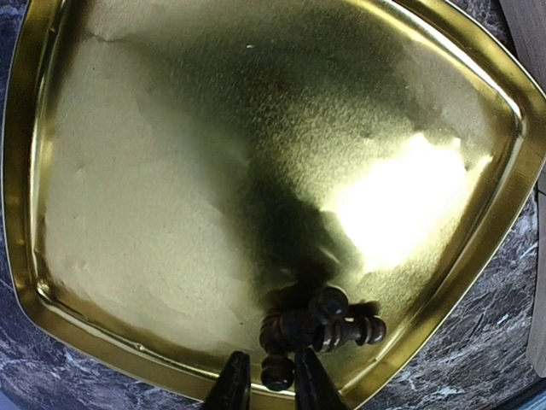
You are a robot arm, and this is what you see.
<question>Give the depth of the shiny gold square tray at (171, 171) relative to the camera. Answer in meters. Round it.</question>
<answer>0.09 meters</answer>
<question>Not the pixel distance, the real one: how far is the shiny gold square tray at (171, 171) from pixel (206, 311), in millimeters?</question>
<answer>56 millimeters</answer>
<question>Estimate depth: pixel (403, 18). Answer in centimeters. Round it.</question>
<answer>7 centimeters</answer>
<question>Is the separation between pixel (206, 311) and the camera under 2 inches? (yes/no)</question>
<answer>no</answer>
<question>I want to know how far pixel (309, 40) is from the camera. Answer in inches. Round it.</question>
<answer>3 inches</answer>
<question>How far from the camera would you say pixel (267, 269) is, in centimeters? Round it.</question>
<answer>10 centimeters</answer>
